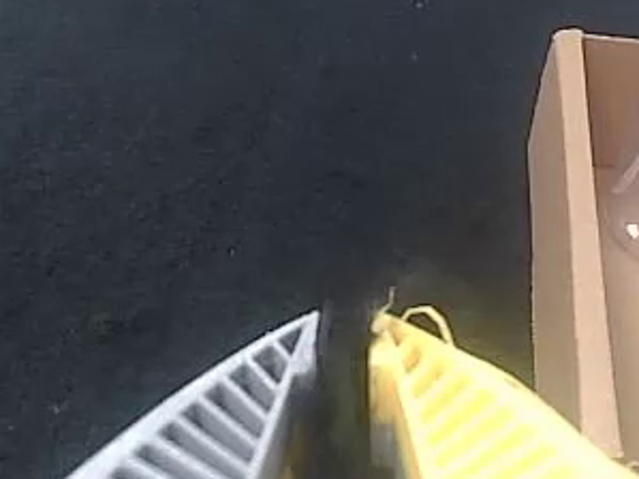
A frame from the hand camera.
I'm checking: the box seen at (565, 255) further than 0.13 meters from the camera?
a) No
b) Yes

b

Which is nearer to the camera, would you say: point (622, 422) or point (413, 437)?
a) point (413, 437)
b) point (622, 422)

a

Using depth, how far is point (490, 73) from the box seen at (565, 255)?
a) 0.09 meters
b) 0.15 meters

b

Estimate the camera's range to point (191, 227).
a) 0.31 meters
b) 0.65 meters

a

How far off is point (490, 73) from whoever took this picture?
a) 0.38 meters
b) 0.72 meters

a

